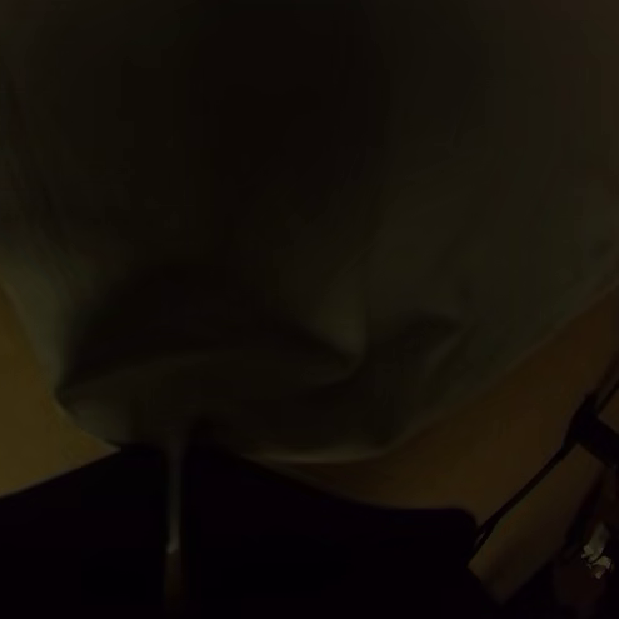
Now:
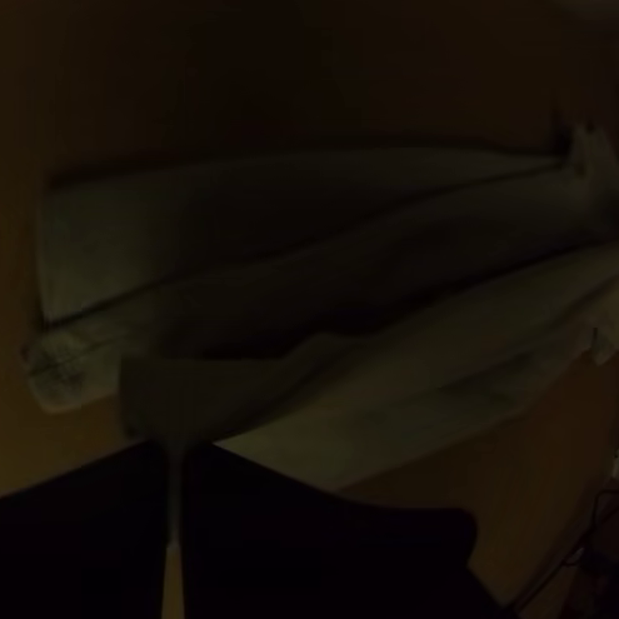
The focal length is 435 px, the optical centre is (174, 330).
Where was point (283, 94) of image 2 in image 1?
out of view
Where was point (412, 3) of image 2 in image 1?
out of view
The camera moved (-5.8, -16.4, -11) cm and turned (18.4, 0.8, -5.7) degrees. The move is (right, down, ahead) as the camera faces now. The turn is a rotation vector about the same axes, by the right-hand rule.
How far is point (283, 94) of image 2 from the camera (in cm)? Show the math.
In image 1: out of view, so can't triangulate
Depth ≈ 19.4 cm
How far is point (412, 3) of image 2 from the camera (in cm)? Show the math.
In image 1: out of view, so can't triangulate
Depth ≈ 21.0 cm
